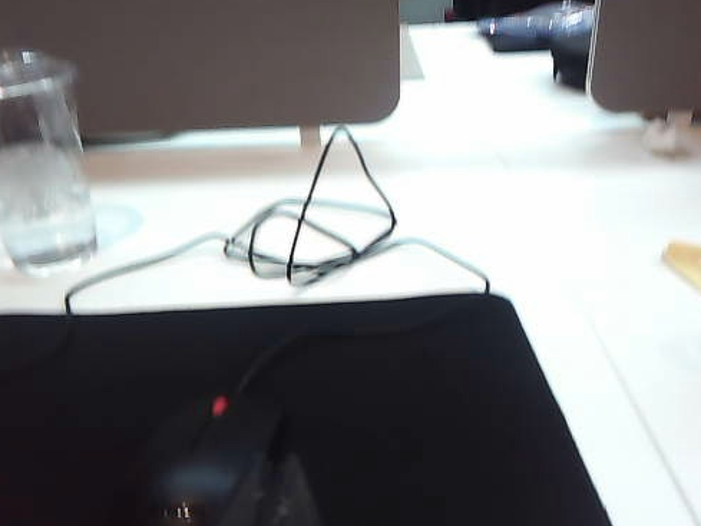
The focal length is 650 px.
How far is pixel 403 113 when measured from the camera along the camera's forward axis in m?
0.808

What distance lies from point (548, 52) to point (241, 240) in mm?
746

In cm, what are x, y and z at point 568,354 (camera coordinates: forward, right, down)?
(38.0, 12.5, 5.2)

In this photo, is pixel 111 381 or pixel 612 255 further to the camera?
pixel 612 255

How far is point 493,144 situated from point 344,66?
178 millimetres

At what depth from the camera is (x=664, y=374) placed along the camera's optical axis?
36.2 centimetres

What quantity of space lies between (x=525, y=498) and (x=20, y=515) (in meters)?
0.221

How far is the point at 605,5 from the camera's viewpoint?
640mm

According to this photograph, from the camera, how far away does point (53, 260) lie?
0.490m

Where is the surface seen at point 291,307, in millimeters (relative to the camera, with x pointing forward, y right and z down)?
(429, -39, 29)

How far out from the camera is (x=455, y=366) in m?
0.368

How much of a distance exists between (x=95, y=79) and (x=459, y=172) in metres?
0.396

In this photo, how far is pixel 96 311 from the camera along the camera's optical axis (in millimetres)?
435

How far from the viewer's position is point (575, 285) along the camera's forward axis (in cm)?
44.3

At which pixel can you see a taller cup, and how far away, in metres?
(22, 169), 0.447 metres

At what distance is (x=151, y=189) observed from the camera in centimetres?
63.0

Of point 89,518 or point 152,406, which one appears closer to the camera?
point 89,518

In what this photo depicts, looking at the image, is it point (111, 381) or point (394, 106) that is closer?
point (111, 381)
